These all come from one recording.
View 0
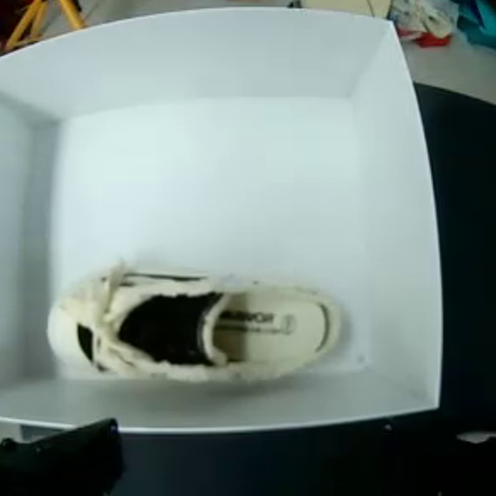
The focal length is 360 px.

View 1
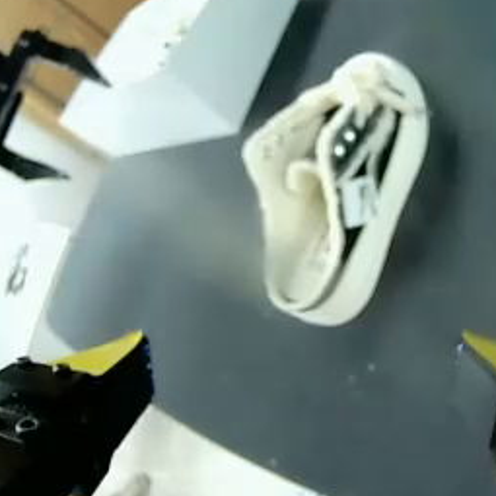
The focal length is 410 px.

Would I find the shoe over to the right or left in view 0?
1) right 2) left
2
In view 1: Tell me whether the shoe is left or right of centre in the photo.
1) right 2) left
1
